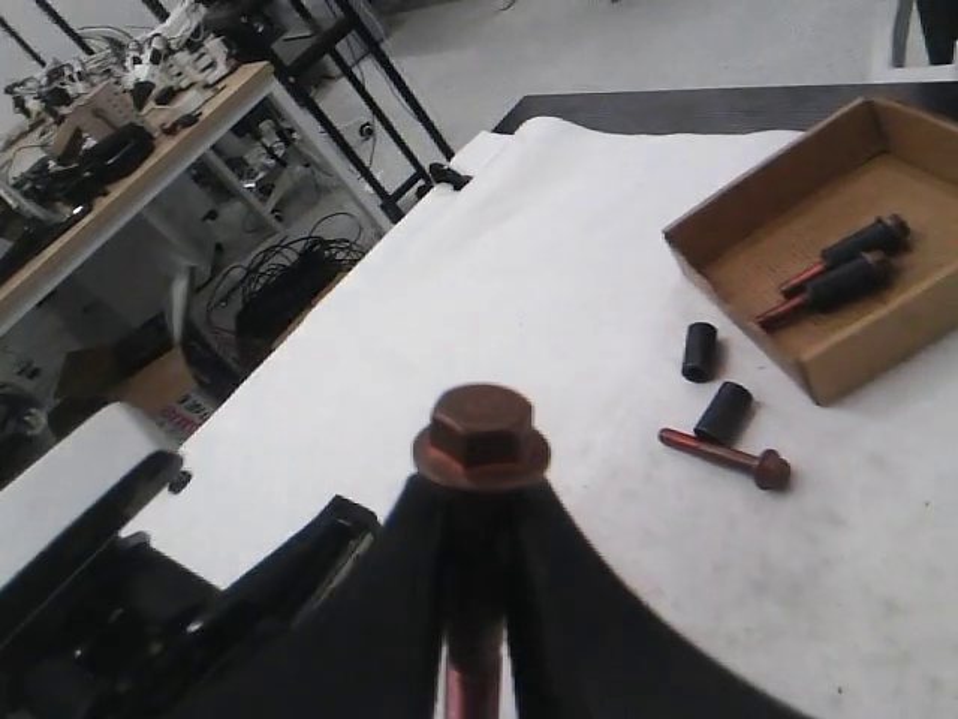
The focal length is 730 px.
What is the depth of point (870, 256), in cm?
40.7
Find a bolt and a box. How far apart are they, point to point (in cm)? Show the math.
Bolt: at (481, 442), depth ≈ 10.2 cm
Box: at (883, 158), depth ≈ 47.7 cm
Offset in the image plane ≈ 29.0 cm
Depth offset = 47.7 - 10.2 = 37.5 cm
Distance = √(offset in the image plane² + depth offset²) = √(29.0² + 37.5²) = 47.4 cm
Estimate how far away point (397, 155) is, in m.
3.002
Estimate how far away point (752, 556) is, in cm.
34.8
